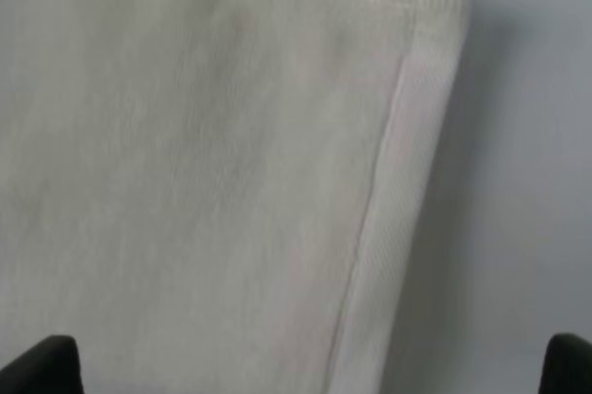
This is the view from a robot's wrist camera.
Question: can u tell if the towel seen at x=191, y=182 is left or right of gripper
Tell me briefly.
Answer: Measured against the claw, the towel seen at x=191, y=182 lies left.

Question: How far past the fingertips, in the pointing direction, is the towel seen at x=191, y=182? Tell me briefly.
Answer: Along the tool axis, the towel seen at x=191, y=182 sits beyond the tool tip by 4.5in.

